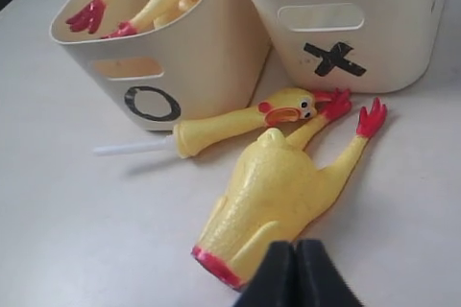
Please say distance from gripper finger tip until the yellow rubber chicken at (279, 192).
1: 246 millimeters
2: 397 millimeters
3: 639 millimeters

1

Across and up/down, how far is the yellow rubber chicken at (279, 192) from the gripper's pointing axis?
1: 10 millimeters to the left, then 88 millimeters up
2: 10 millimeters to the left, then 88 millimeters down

2

